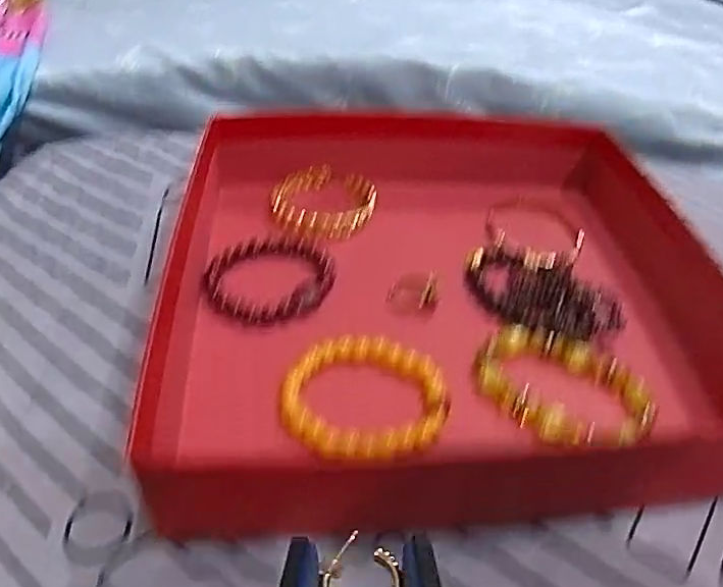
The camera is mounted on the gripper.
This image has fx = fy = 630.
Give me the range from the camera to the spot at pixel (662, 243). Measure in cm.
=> 30.5
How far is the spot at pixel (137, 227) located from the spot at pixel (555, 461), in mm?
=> 264
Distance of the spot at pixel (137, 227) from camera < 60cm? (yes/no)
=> Yes
